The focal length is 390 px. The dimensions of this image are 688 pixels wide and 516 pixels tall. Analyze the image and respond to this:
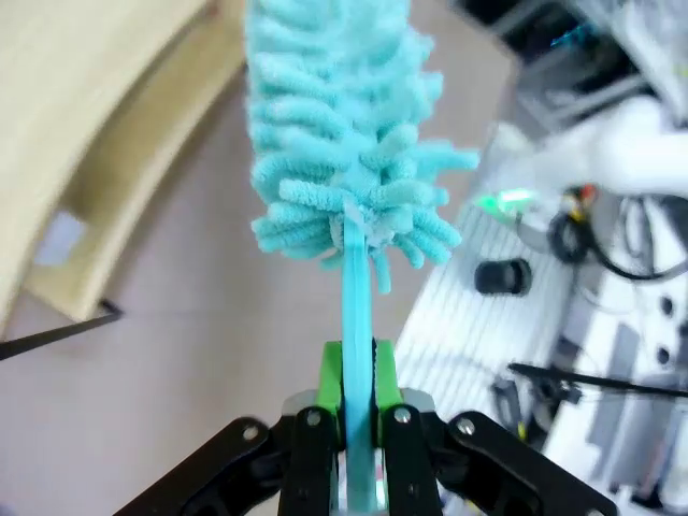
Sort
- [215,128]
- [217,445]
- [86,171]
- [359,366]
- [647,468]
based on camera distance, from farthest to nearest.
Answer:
[647,468] → [215,128] → [86,171] → [359,366] → [217,445]

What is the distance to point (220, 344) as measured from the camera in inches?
19.75

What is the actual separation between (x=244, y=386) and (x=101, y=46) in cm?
45.2

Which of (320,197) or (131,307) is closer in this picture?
(320,197)

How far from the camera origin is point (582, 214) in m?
0.874

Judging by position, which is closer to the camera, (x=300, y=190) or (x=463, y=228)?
(x=300, y=190)

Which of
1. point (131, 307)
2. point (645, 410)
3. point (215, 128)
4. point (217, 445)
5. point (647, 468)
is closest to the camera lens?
point (217, 445)

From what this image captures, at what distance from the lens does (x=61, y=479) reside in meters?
0.391

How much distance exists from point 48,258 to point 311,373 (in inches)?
14.94

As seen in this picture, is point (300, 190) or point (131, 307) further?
point (131, 307)

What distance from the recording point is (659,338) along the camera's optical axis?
964 mm

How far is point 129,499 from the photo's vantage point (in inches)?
16.89

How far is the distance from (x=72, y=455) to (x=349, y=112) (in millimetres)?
570

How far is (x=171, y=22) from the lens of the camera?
0.172 metres

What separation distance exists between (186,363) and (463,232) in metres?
0.607

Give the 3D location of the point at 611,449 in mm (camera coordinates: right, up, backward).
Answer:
(697, -468, -805)

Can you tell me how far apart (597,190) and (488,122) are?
1.402 ft

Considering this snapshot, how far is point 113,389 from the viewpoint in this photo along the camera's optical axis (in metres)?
0.440

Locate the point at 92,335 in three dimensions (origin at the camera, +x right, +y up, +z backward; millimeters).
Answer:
(-345, -81, -435)

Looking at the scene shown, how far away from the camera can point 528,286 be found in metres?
0.759

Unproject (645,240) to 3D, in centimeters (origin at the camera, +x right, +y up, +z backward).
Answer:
(88.7, 10.7, -93.4)

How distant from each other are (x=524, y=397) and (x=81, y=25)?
0.975m

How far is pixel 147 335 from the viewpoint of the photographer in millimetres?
465
